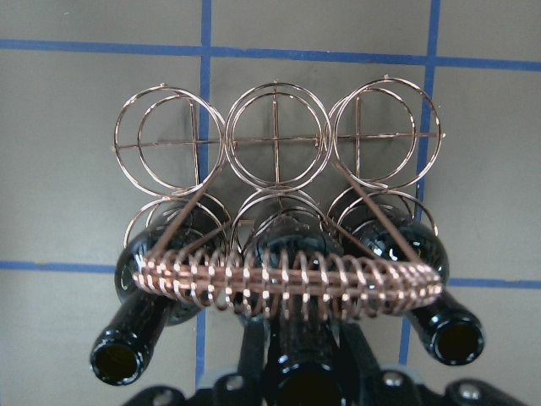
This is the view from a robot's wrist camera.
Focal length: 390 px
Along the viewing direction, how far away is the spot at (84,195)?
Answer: That's 16.8 inches.
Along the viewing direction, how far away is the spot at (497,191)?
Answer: That's 16.9 inches.
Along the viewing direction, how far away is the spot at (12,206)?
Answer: That's 16.9 inches.
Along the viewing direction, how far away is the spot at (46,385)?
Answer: That's 18.1 inches.
